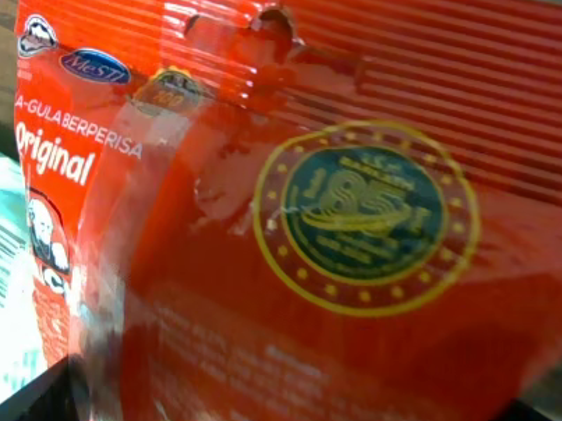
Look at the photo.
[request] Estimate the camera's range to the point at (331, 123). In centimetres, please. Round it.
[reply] 9 centimetres
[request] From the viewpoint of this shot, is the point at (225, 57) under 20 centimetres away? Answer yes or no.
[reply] yes
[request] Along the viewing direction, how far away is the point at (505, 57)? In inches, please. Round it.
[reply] 3 inches
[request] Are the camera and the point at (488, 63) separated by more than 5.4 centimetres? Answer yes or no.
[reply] yes
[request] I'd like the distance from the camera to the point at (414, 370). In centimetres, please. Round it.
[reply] 7 centimetres
